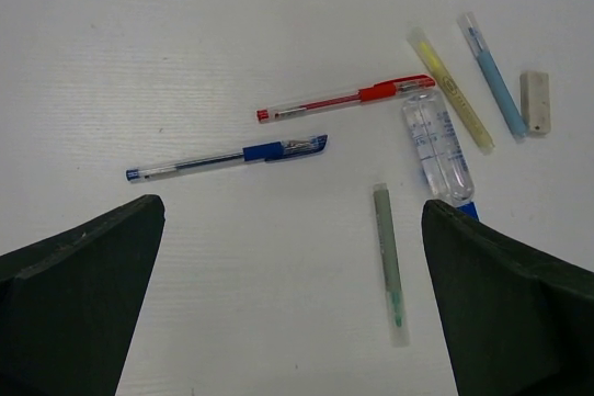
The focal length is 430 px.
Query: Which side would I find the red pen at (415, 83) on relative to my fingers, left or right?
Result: right
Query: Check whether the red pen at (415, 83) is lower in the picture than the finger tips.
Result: no
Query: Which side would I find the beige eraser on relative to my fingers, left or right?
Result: right
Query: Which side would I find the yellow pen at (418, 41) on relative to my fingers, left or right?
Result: right
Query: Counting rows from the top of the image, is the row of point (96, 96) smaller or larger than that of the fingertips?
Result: smaller
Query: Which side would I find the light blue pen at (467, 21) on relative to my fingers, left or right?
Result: right
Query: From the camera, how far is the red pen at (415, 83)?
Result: 0.35m
